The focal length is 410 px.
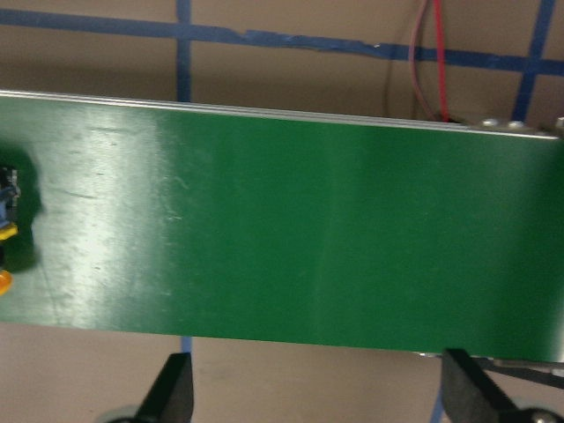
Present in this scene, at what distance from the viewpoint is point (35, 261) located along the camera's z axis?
25.8 cm

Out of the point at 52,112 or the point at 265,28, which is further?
the point at 265,28

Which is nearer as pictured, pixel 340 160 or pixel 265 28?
pixel 340 160

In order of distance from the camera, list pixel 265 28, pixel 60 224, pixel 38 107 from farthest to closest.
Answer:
pixel 265 28, pixel 60 224, pixel 38 107

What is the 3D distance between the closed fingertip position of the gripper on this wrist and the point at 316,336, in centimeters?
11.3

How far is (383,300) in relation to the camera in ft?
0.858

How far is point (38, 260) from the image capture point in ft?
0.847

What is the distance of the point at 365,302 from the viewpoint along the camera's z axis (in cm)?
26.2

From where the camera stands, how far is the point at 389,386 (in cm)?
37.5

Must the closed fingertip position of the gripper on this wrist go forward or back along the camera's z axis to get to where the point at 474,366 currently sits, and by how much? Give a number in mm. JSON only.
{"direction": "back", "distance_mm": 30}

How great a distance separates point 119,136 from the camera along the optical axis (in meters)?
0.233

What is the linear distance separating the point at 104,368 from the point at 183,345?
8.1 centimetres

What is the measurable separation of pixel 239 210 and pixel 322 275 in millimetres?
67

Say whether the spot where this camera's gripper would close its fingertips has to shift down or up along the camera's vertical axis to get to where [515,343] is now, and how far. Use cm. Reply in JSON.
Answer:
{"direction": "down", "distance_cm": 2.9}

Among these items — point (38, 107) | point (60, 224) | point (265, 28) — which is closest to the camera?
point (38, 107)

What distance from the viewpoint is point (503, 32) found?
0.268 m

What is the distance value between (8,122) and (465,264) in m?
0.284

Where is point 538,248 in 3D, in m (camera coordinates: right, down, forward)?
(0.155, 0.025, 0.251)

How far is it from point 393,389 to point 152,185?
0.945 ft

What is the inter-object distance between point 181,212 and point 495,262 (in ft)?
0.646

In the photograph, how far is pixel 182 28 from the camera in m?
0.272

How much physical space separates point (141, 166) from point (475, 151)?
0.193m

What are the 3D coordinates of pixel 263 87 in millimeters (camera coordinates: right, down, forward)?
(-17, -85, 285)

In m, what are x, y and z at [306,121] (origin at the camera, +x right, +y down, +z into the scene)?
(0.011, -0.049, 0.229)

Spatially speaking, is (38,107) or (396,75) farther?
(396,75)

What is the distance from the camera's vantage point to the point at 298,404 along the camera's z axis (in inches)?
15.16

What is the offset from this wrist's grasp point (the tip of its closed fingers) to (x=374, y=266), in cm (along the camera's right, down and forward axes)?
(4.4, -2.4, 9.6)
